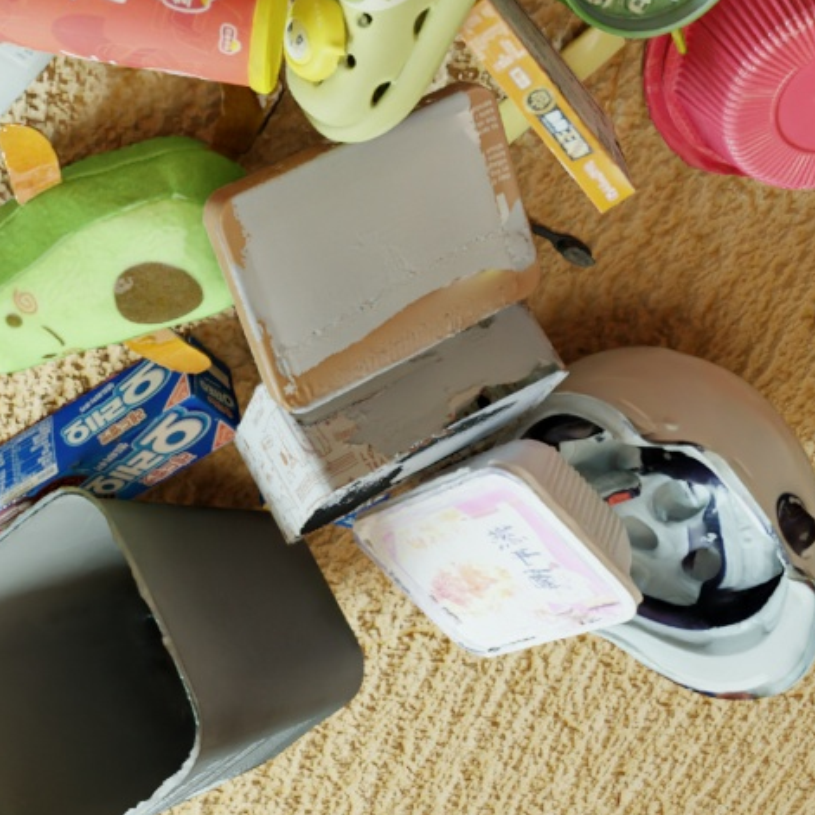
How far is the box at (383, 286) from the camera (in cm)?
91.0
